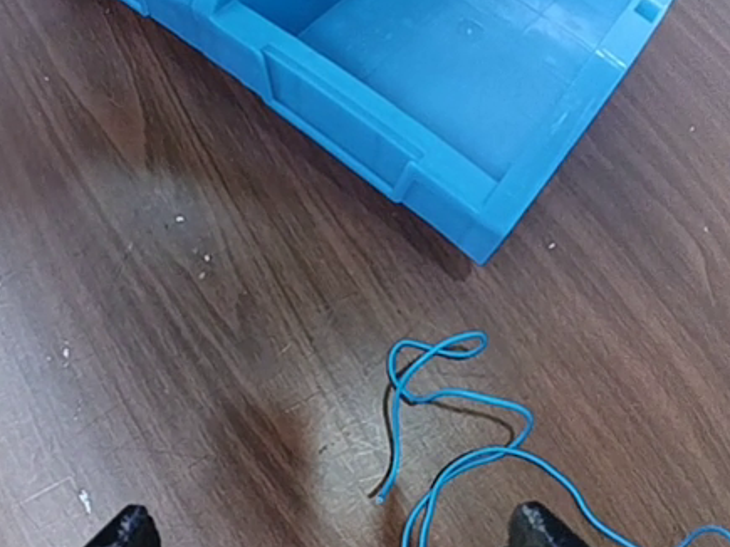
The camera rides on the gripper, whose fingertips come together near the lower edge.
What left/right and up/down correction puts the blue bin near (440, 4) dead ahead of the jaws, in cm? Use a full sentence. In the wrist camera view, aligning the jaws with the blue bin takes a move of 6.0 centimetres to the right and 8.7 centimetres up.
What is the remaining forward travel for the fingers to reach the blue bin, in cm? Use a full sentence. In the pointing direction, the distance still to close between the jaws and the blue bin is 24.7 centimetres.
